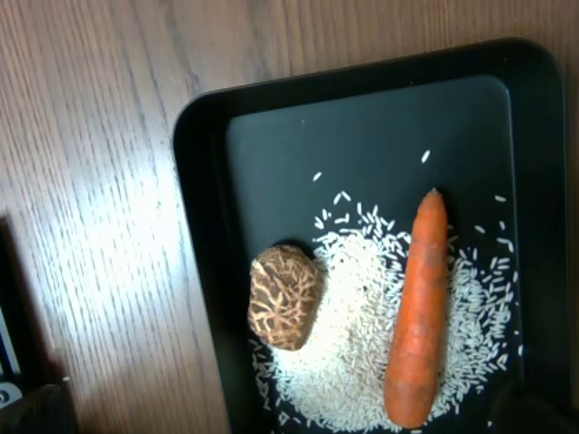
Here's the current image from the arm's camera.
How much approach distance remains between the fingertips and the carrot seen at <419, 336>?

Projected onto the approach axis, the distance from the fingertips to the carrot seen at <419, 336> comes to 13.2 cm.

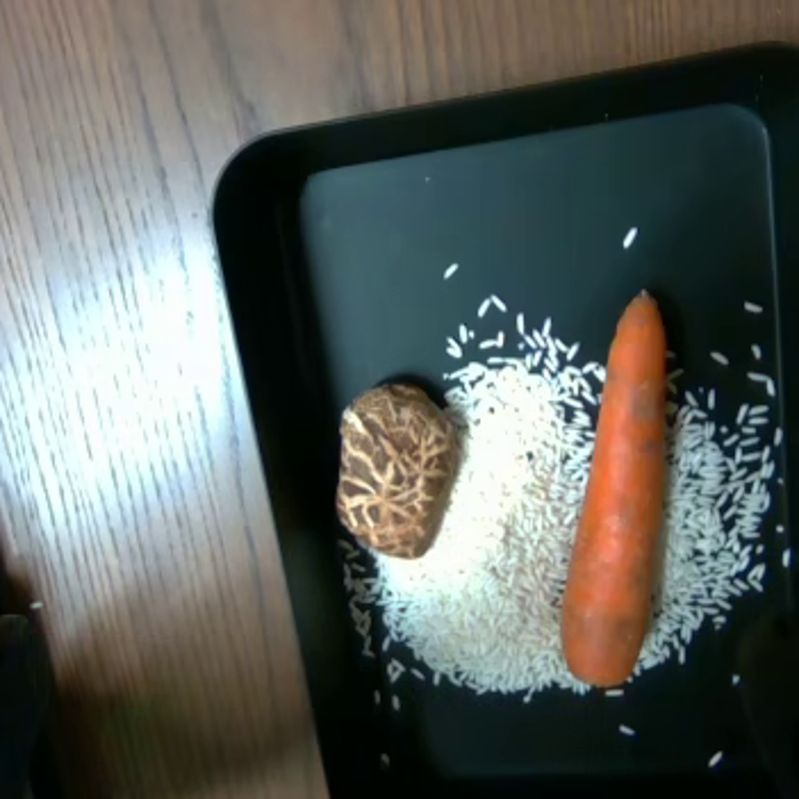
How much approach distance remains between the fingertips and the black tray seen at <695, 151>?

Projected onto the approach axis, the distance from the fingertips to the black tray seen at <695, 151> comes to 17.8 cm.

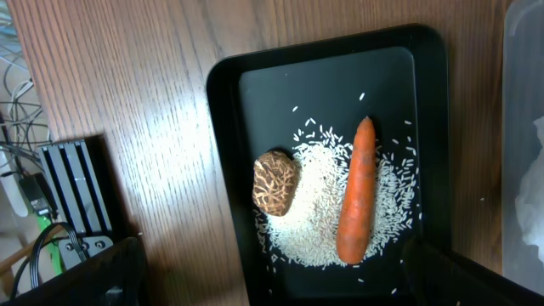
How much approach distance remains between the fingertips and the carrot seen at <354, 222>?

Projected onto the approach axis, the distance from the fingertips to the carrot seen at <354, 222> comes to 12.8 cm.

